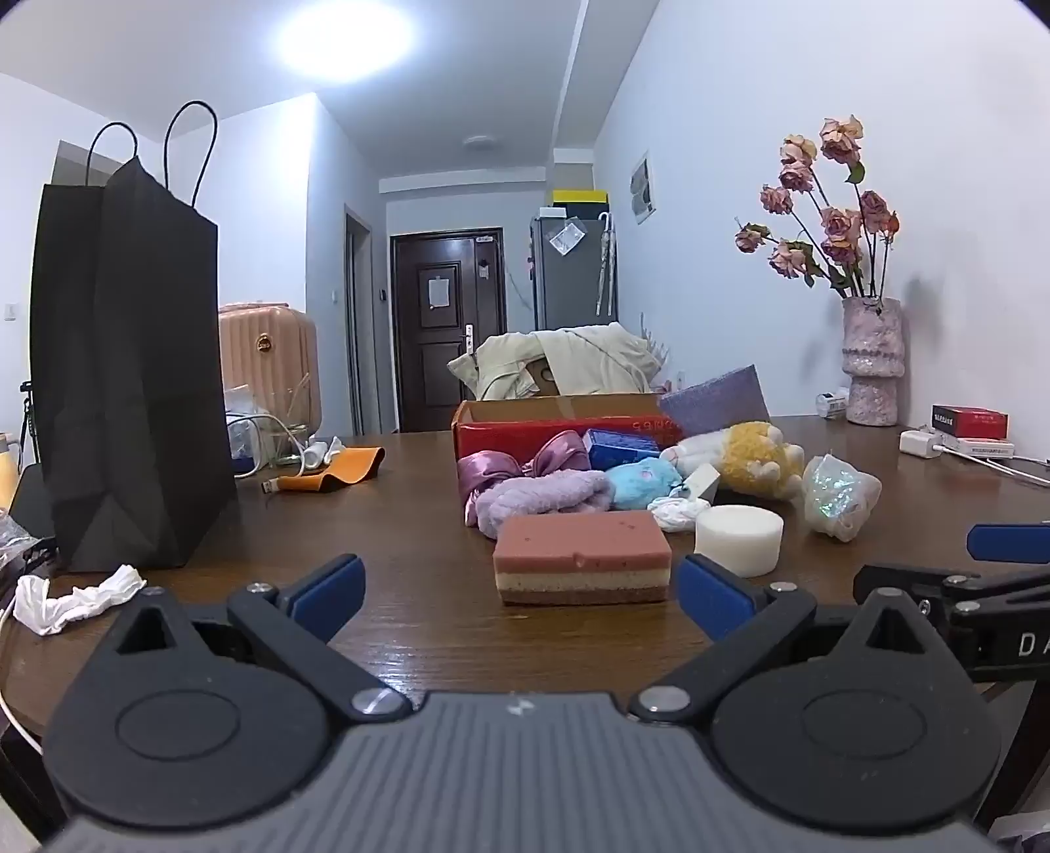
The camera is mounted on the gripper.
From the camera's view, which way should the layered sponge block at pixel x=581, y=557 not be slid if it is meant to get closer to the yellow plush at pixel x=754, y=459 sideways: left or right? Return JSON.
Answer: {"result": "left"}
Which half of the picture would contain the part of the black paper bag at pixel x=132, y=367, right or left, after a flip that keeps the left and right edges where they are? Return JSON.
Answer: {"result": "left"}
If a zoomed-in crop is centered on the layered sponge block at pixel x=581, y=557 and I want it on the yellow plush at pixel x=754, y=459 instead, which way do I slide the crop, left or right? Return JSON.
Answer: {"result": "right"}
